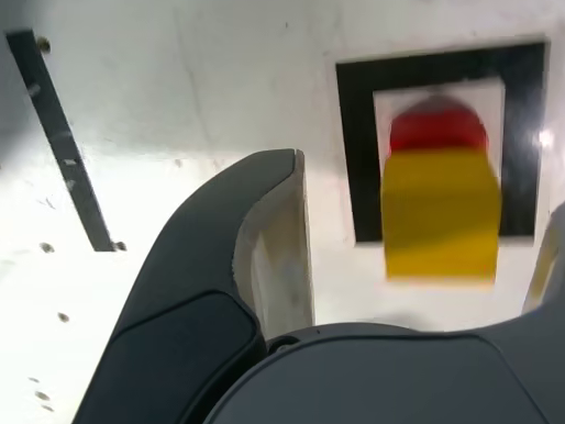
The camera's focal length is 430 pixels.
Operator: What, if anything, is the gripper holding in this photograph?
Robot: Nothing
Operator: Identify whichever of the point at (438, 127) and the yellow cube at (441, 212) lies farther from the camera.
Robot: The point at (438, 127).
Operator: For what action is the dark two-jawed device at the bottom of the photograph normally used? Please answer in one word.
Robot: Grasping
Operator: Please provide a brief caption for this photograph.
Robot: Gripper above yellow and red objects
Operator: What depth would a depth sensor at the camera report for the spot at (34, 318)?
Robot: 0.367 meters.
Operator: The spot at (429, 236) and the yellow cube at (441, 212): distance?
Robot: 0.011 meters.
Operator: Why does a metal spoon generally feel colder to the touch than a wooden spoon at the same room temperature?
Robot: Metal conducts heat away from the skin more quickly than wood does.
